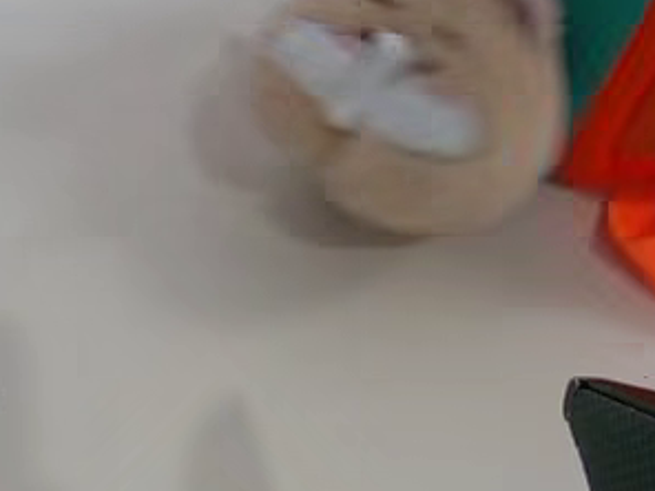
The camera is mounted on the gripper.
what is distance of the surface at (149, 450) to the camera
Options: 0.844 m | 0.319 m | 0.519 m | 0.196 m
0.196 m
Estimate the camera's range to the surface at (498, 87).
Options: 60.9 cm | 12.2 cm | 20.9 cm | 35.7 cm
20.9 cm
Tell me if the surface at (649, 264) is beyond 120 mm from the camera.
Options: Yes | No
Yes
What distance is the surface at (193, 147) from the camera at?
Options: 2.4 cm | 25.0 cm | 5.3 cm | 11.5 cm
25.0 cm
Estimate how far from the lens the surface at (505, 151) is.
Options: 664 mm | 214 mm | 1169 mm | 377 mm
214 mm
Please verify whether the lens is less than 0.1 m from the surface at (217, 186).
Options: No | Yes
No
